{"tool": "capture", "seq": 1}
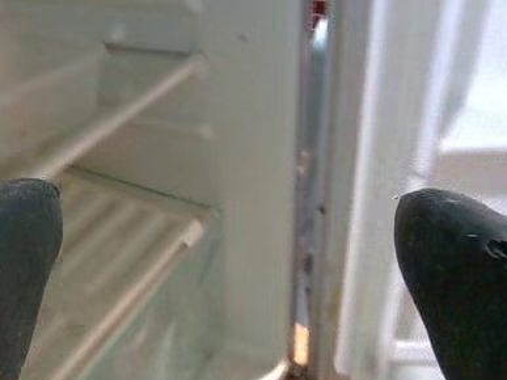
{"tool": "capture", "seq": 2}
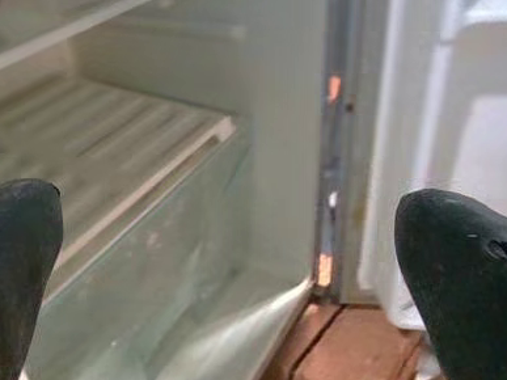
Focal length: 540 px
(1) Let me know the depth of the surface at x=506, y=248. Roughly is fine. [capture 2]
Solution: ~8 cm.
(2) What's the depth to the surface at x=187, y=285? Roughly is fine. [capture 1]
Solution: ~56 cm.
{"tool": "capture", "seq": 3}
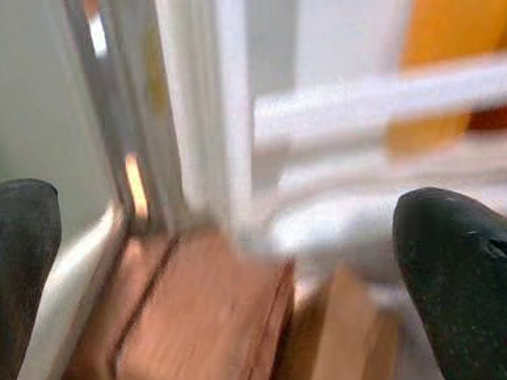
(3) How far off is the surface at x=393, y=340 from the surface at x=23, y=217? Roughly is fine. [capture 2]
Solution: ~69 cm.
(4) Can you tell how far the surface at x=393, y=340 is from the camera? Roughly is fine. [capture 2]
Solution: ~70 cm.
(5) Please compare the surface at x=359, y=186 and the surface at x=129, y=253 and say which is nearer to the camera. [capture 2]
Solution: The surface at x=129, y=253.
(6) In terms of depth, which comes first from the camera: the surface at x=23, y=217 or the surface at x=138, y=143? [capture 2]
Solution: The surface at x=23, y=217.
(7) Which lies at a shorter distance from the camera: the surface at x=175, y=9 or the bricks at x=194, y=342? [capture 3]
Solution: The surface at x=175, y=9.
